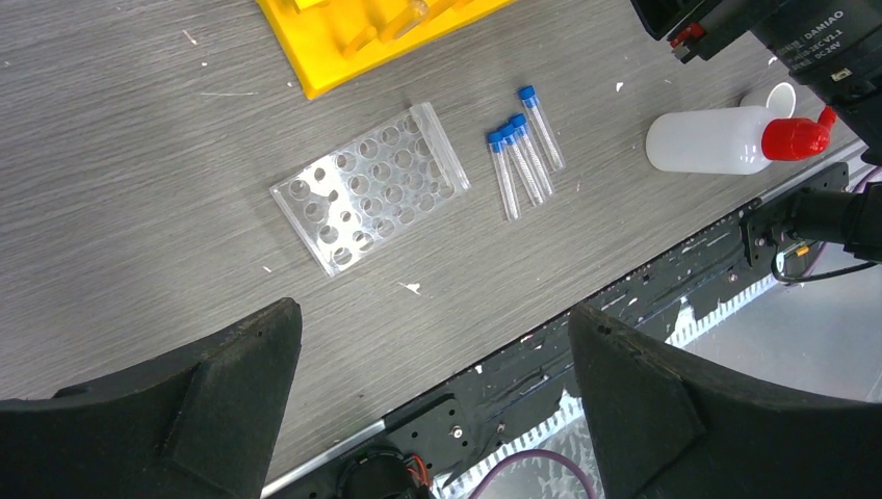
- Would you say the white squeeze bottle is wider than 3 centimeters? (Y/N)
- Y
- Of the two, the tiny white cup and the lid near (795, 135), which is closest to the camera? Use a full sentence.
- Of the tiny white cup and the lid near (795, 135), nearest the camera position is the lid.
